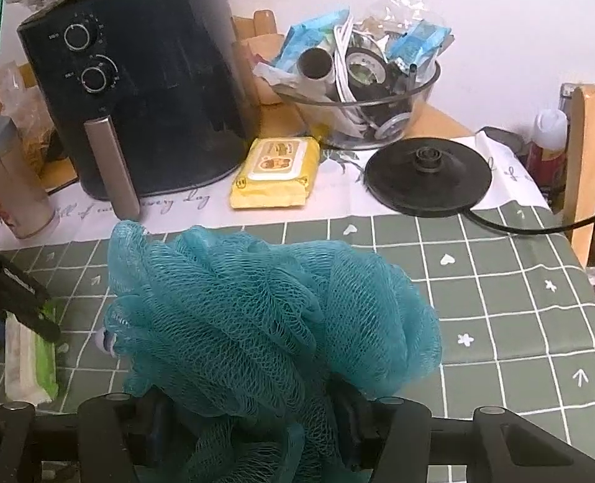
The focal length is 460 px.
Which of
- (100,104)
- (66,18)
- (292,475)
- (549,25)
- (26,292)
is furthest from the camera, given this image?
(549,25)

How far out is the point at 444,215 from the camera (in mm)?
493

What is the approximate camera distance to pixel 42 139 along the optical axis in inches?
29.52

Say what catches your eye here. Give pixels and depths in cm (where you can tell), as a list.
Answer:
- teal mesh bath sponge (261, 309)
- packet (31, 365): 34.6 cm
- black air fryer (137, 85): 49.3 cm

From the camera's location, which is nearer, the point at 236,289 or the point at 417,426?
the point at 417,426

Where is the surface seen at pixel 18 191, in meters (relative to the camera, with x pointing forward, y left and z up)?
(0.539, 0.367, 0.072)

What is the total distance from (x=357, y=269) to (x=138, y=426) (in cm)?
6.5

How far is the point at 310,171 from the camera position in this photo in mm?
550

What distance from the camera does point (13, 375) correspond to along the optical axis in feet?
1.147

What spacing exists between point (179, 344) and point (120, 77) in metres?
0.466

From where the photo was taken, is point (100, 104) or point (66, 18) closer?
point (66, 18)

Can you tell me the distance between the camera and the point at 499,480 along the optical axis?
60 mm

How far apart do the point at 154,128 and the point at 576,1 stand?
77.0 centimetres

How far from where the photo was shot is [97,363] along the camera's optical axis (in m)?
0.414

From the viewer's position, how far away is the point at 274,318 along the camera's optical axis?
10.7 centimetres

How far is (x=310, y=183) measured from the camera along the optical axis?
53.4cm

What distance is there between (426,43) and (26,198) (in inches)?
21.73

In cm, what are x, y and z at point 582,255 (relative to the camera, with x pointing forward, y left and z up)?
(46.6, -33.0, -1.1)
